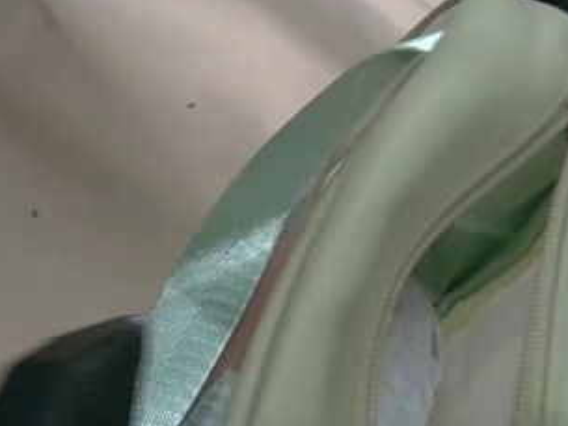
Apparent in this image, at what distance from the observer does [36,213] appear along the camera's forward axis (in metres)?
0.278

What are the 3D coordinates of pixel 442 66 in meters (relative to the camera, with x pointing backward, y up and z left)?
(-0.146, 0.029, -0.031)

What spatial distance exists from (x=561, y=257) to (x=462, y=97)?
0.118 feet

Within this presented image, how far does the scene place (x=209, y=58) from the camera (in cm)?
36.9

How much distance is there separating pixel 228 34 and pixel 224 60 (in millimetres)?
20

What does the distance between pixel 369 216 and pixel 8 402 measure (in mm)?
66

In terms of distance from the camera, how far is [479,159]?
14.0 cm

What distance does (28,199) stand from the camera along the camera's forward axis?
279mm

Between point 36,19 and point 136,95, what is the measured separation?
54 millimetres

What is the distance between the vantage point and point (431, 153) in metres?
0.133

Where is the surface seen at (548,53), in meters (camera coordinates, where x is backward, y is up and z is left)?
(-0.163, 0.035, -0.058)

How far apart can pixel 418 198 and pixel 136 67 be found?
0.241 m

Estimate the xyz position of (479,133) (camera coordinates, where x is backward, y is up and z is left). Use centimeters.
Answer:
(-14.2, 1.5, -3.8)

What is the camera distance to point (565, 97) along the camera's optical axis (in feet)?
0.520

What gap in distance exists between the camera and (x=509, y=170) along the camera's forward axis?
14.4 centimetres

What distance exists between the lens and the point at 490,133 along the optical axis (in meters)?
0.143

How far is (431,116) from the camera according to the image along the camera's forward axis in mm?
137
